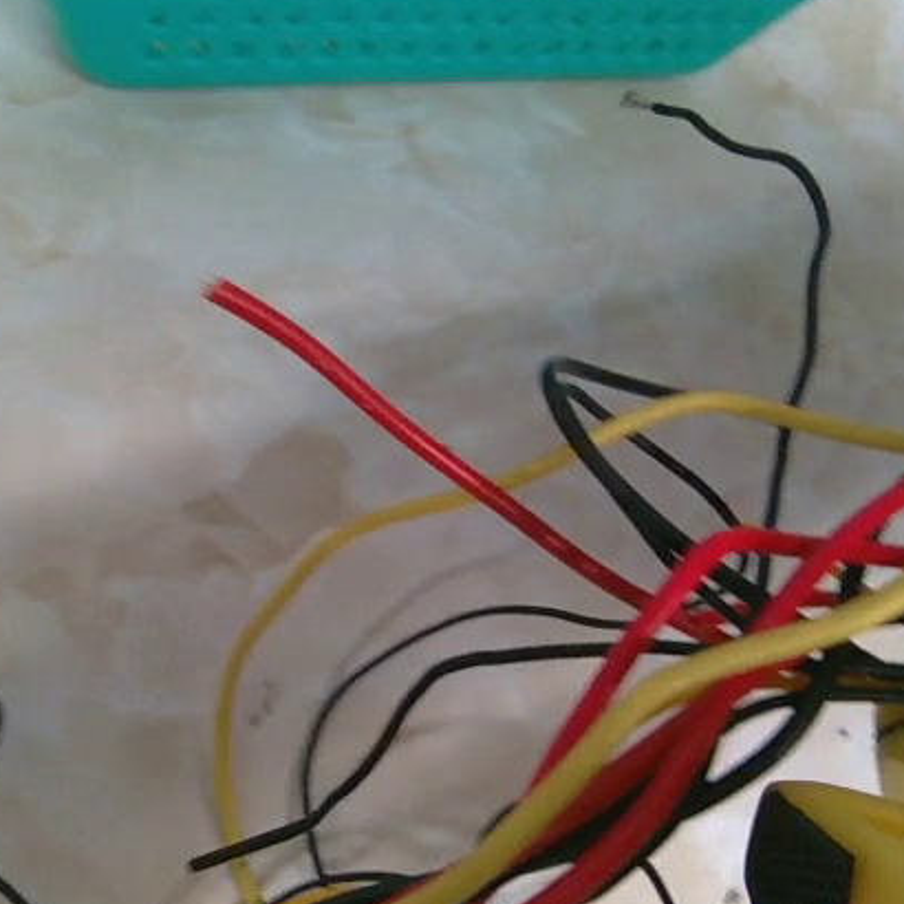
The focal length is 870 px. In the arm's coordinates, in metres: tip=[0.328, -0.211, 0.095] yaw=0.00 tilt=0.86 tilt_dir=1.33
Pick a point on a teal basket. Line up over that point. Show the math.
Teal basket: at (151, 27)
Going straight down, the gripper lands at: (233, 830)
Error right in the picture ≈ -0.032 m
Error up in the picture ≈ 0.162 m
Picture right, in the arm's axes = (cos(yaw), sin(yaw)) = (cos(0.00), sin(0.00)) = (1.000, 0.000)
Picture up, in the arm's axes = (-sin(yaw), cos(yaw)) = (0.000, 1.000)
Move = error right * picture right + error up * picture up = -0.032 * (1.000, 0.000) + 0.162 * (0.000, 1.000) = (-0.032, 0.162) m
Target = tip + move = (0.328, -0.211) + (-0.032, 0.162) = (0.296, -0.049) m
Length of the move = sqrt((-0.032)^2 + 0.162^2) = 0.165 m
Lined up to begin with (within 0.02 m)? 0.165 >= 0.02, so no
